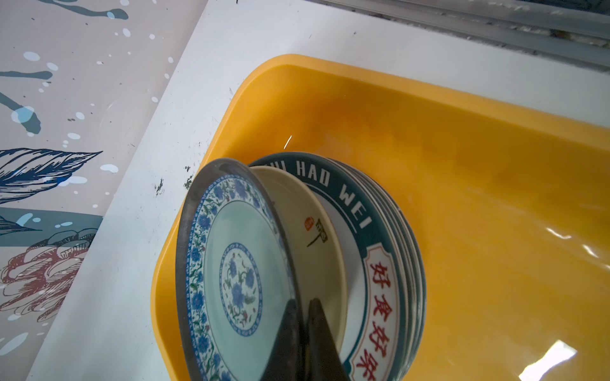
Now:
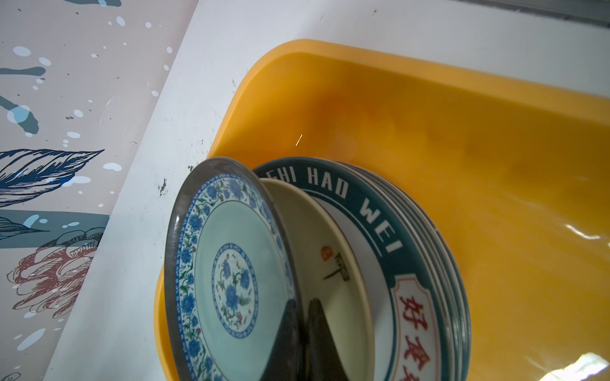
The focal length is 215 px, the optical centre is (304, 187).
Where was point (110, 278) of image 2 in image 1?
[101, 278]
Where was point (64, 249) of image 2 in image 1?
[55, 249]
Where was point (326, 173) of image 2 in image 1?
[312, 165]
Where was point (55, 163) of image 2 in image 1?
[54, 162]
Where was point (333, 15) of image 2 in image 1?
[321, 34]
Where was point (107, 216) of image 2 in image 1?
[100, 217]
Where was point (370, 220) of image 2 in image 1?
[347, 203]
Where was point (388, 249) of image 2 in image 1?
[361, 225]
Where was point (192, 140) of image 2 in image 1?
[190, 143]
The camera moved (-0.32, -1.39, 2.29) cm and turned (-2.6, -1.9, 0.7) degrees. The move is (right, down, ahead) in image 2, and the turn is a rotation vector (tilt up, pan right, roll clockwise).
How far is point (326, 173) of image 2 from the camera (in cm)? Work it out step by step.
In image 1: (312, 165)
Lens distortion: small
Corrected for the turn = (312, 165) rotated by (2.6, 1.9, -0.7) degrees = (319, 155)
Parallax in y = 155 − 173 = -18 px
Pixels from centre = 155 − 187 = -32 px
Depth = (focal length × move down − pixels from centre × move ahead) ÷ parallax = (215 × (-1.39) − (-32) × 2.29) ÷ (-18) = (-298.85 − (-73.28)) ÷ (-18) = -225.57 ÷ (-18) = 12.5 cm
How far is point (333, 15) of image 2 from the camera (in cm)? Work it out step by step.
In image 1: (321, 34)
Lens distortion: small, but non-square pixels can throw off triangulation
Estimated depth ≈ 21.1 cm
